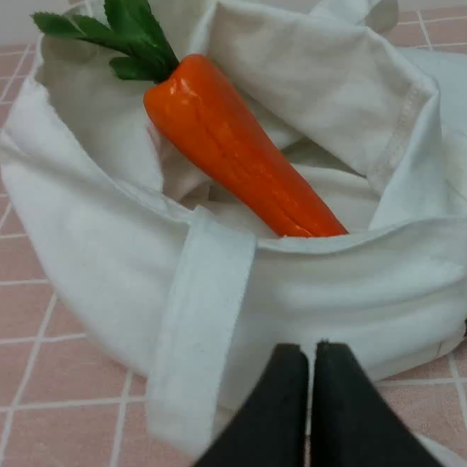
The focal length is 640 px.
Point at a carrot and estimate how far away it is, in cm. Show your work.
Location: (196, 106)
Edge pixels: (106, 17), (335, 216)
Span in pixels = sqrt((335 - 106)^2 + (216 - 17)^2) = 303 px
True span ≈ 13.7 cm
Distance = focal length * true span / span in pixels = 640 * 13.7 / 303 = 28.9 cm
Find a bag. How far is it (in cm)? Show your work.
Location: (418, 133)
Edge pixels: (298, 13), (436, 358)
Span in pixels = sqrt((436 - 298)^2 + (358 - 13)^2) = 372 px
True span ≈ 17.4 cm
Distance = focal length * true span / span in pixels = 640 * 17.4 / 372 = 29.9 cm
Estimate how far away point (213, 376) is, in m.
0.203
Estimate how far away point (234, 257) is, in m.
0.220
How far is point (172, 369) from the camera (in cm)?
20.5
